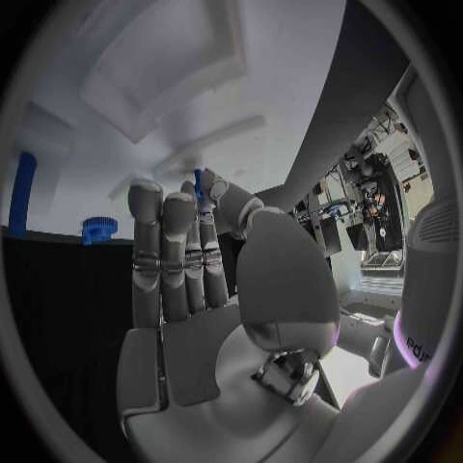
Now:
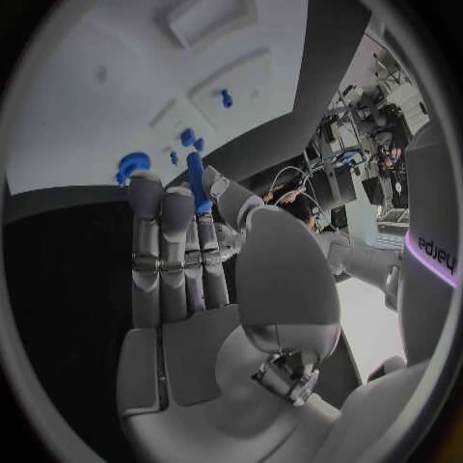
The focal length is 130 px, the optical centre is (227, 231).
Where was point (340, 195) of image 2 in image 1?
[326, 247]
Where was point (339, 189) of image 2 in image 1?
[324, 241]
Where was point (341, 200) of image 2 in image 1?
[327, 252]
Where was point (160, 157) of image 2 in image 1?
[127, 222]
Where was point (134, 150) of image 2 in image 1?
[99, 215]
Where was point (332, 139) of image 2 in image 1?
[319, 192]
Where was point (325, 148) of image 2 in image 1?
[313, 200]
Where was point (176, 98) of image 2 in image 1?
[135, 175]
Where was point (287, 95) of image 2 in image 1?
[282, 170]
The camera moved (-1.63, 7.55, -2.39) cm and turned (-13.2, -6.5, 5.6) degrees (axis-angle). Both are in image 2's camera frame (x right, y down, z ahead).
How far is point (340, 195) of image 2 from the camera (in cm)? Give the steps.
Same point in image 1: (326, 247)
Lens distortion: too large to triangulate
Depth ≈ 99.0 cm
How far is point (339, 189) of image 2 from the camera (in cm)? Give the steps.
Same point in image 1: (324, 241)
Lens distortion: too large to triangulate
Depth ≈ 99.3 cm
